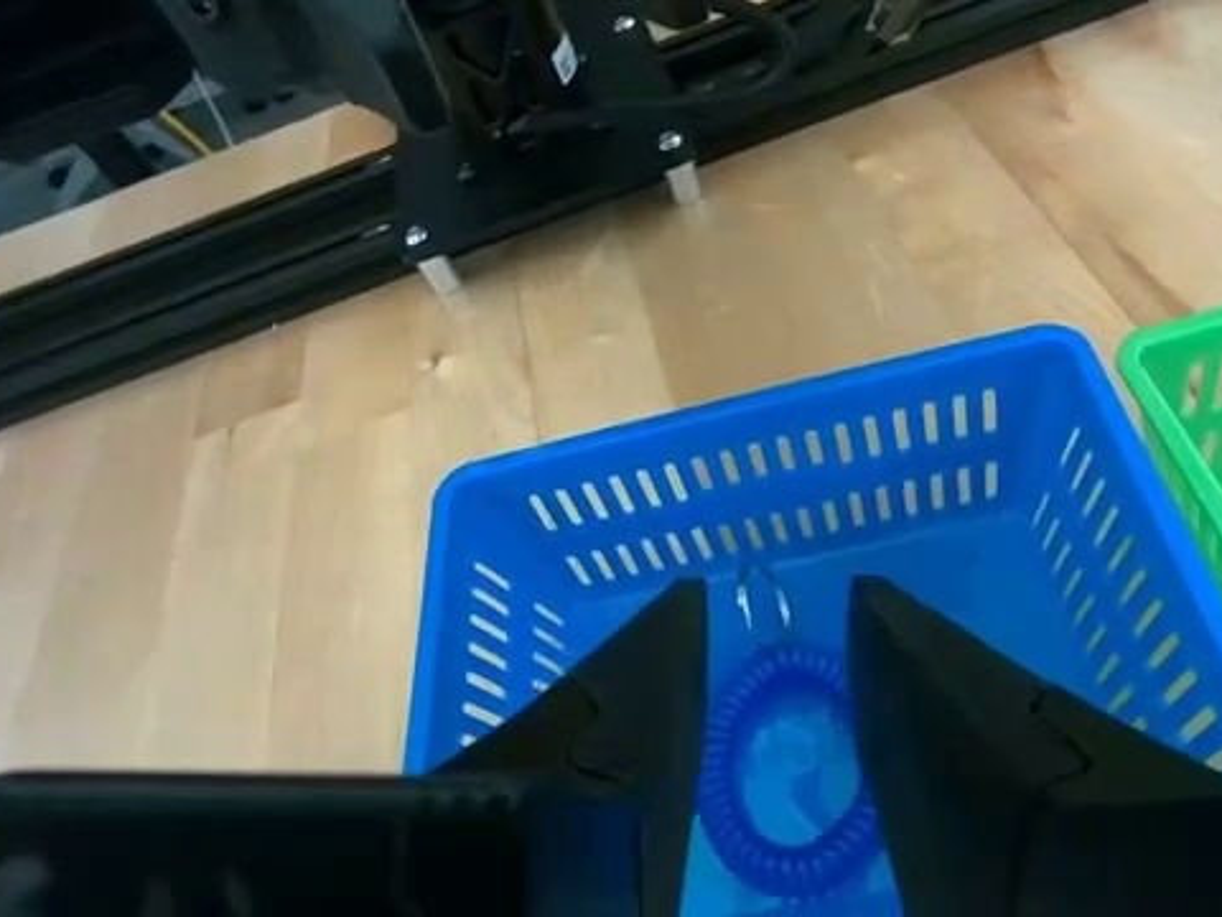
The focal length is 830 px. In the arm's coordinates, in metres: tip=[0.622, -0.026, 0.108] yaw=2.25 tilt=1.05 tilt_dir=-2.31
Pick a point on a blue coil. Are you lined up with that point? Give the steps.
Blue coil: at (793, 869)
Going straight down, the gripper lands at: (870, 823)
Error right in the picture ≈ -0.017 m
Error up in the picture ≈ -0.010 m
Picture right, in the arm's axes = (cos(yaw), sin(yaw)) = (cos(2.25), sin(2.25)) = (-0.628, 0.778)
Picture up, in the arm's axes = (-sin(yaw), cos(yaw)) = (-0.778, -0.628)
Move = error right × picture right + error up × picture up = -0.017 × (-0.628, 0.778) + (-0.010) × (-0.778, -0.628) = (0.018, -0.007) m
New position = tip + move = (0.622, -0.026) + (0.018, -0.007) = (0.640, -0.033) m
Distance to move = √(0.018² + (-0.007)²) = 0.019 m
Lined up (within 0.02 m)? 0.019 < 0.02, so yes
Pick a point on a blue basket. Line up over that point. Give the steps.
Blue basket: at (940, 469)
Going straight down, the gripper lands at: (870, 823)
Error right in the picture ≈ 0.030 m
Error up in the picture ≈ 0.075 m
Picture right, in the arm's axes = (cos(yaw), sin(yaw)) = (cos(2.25), sin(2.25)) = (-0.628, 0.778)
Picture up, in the arm's axes = (-sin(yaw), cos(yaw)) = (-0.778, -0.628)
Move = error right × picture right + error up × picture up = 0.030 × (-0.628, 0.778) + 0.075 × (-0.778, -0.628) = (-0.077, -0.024) m
New position = tip + move = (0.622, -0.026) + (-0.077, -0.024) = (0.545, -0.050) m
Distance to move = √((-0.077)² + (-0.024)²) = 0.081 m
Lined up before moving (within 0.02 m)? 0.081 ≥ 0.02, so no
